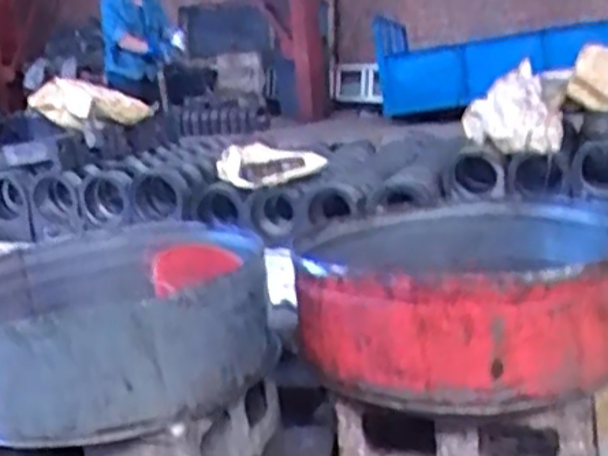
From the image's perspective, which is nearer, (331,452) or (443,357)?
(443,357)

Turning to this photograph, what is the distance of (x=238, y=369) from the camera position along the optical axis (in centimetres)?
131.5

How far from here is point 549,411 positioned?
1.133 m

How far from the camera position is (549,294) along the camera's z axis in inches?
43.39

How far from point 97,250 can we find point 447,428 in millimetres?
882

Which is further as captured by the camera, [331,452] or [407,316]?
[331,452]

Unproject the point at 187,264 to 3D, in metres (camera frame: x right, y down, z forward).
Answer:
(-0.229, 0.071, 1.635)

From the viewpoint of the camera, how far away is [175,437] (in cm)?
122.4

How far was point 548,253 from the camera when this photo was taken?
5.349ft

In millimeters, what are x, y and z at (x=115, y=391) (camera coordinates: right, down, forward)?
(-276, 239, 1218)

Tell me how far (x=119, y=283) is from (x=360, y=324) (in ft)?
2.014

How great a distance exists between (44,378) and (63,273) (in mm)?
497

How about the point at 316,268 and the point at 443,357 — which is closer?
the point at 443,357

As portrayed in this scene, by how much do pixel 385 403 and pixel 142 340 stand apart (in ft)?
1.220

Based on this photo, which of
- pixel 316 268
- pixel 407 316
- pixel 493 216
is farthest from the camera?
pixel 493 216

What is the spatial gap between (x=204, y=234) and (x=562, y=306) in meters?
0.832

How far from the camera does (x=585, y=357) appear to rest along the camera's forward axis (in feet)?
3.776

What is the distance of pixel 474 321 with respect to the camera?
1.136 metres

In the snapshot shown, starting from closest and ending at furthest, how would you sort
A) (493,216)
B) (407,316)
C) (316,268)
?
(407,316) < (316,268) < (493,216)

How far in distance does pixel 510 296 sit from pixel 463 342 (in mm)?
89

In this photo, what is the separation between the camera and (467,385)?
1.158 m

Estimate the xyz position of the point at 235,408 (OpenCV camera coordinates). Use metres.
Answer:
(-0.115, 0.304, 1.391)

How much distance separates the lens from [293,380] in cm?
170.3
